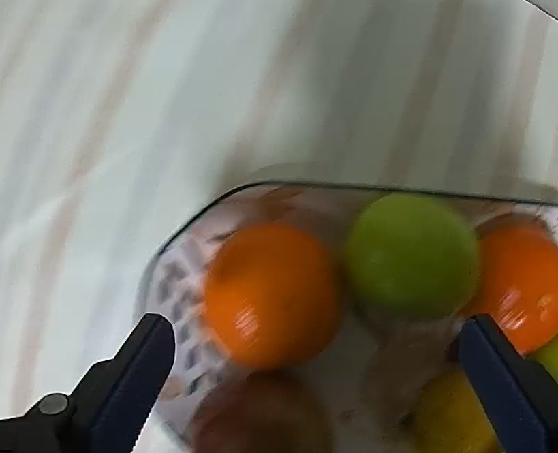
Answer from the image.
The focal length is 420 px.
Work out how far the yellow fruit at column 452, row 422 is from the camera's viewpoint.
161 millimetres.
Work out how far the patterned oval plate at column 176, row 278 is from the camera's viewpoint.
193 millimetres.
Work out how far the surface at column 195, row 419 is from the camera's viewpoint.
160 millimetres.
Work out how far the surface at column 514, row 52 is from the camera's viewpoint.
217 millimetres.
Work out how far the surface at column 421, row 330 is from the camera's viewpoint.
209 millimetres.
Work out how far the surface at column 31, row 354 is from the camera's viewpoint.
212 millimetres.
